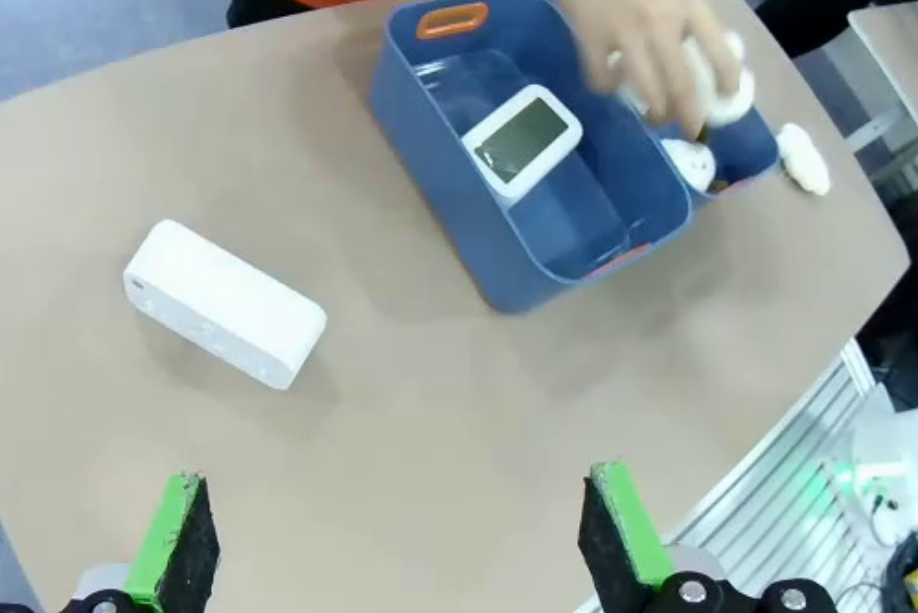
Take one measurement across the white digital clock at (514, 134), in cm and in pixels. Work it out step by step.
Actual size: about 7.1 cm
Edge pixels: (493, 111), (548, 170)
Size in pixels = sqrt((548 - 493)^2 + (170 - 111)^2) = 81 px
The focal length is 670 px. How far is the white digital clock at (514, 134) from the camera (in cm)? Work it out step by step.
Distance = focal length * actual size / size in pixels = 670 * 7.1 / 81 = 58.7 cm
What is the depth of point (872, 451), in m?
0.816
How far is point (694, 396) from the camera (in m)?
0.606
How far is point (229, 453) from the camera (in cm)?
45.5
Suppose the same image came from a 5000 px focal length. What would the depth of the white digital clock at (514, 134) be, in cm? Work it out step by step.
Distance = focal length * actual size / size in pixels = 5000 * 7.1 / 81 = 438.3 cm
